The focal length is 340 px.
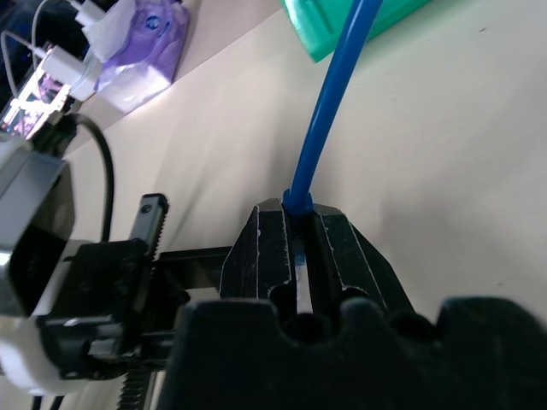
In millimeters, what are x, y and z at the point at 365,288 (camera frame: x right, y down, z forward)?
(19, 17, 68)

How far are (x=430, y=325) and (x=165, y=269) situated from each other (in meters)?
0.121

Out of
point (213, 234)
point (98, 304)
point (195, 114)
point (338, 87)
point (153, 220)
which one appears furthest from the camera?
point (195, 114)

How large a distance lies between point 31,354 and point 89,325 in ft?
0.084

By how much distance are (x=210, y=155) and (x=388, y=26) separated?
0.464 feet

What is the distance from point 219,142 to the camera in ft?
0.825

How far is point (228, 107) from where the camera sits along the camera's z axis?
26.4 centimetres

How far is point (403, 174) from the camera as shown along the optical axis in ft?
0.484

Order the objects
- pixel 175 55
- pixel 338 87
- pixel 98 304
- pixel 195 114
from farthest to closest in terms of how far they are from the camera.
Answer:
pixel 175 55
pixel 195 114
pixel 98 304
pixel 338 87

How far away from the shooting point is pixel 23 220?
0.089 metres

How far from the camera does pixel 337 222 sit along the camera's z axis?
9.2 centimetres

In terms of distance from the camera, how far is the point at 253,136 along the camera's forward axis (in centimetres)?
22.9

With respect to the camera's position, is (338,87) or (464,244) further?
(464,244)

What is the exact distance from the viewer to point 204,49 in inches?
13.41

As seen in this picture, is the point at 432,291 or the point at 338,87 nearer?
the point at 338,87

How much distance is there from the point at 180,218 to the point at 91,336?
13.3 cm

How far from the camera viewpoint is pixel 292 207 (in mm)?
96

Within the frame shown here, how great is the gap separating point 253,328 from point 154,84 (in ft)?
1.208

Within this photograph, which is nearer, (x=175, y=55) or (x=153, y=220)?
(x=153, y=220)

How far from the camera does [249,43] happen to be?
28.7cm

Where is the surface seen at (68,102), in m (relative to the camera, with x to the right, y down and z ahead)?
(-0.356, -0.178, 0.588)

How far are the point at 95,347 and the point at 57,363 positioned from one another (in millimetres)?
18

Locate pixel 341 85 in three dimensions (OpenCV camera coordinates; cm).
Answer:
(1.6, -2.6, 7.5)
